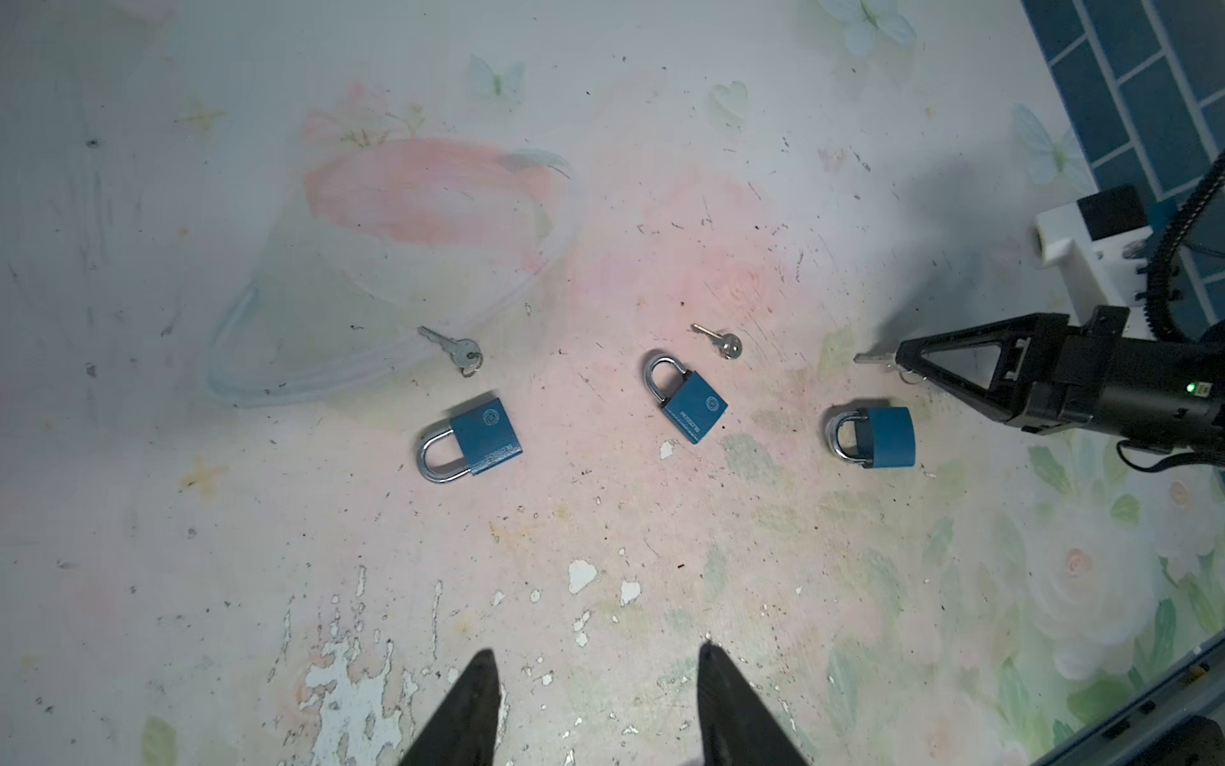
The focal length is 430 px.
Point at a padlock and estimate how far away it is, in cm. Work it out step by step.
Position in the image: (695, 405)
Edge pixels: (648, 359), (712, 426)
Apparent span = √((712 − 648)² + (426 − 359)²) = 93 px
Actual span ≈ 6.4 cm
Depth = focal length × actual span ÷ apparent span = 430 × 6.4 ÷ 93 = 29.6 cm
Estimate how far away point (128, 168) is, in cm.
26.6
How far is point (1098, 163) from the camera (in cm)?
48.4
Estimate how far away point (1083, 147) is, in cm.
44.7
